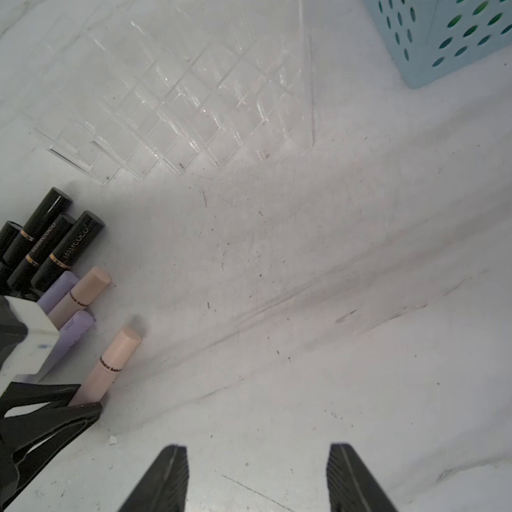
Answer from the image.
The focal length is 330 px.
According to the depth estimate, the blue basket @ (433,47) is 8 in from the camera.
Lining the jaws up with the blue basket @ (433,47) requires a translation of 4 in right and 5 in up.
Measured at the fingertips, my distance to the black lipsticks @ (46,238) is 11 in.
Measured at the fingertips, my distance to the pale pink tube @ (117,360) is 8 in.
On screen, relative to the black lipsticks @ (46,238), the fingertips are lower.
